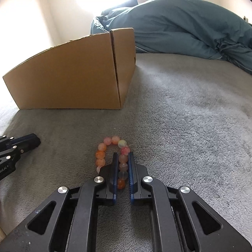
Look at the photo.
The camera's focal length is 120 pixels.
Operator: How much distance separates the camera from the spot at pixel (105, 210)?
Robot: About 8 centimetres
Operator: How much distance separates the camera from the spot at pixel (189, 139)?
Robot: About 12 centimetres
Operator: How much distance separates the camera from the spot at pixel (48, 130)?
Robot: About 17 centimetres
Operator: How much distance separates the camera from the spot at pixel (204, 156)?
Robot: About 10 centimetres
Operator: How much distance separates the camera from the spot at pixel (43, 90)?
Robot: About 17 centimetres
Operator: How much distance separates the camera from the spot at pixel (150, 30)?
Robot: About 33 centimetres
